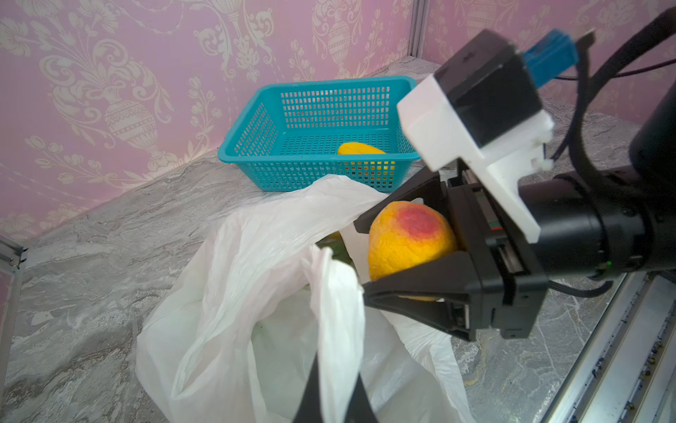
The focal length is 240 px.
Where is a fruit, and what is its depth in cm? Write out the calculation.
Position in the image: (350, 147)
Edge pixels: (338, 148), (376, 147)
Apparent size = sqrt((376 - 338)**2 + (148 - 147)**2) = 38 px
Actual size ~ 7.5 cm
Distance = focal length * actual size / apparent size = 240 * 7.5 / 38 = 47.4 cm
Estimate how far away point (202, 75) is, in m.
0.532
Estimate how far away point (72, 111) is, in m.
0.442
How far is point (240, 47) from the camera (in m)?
0.547
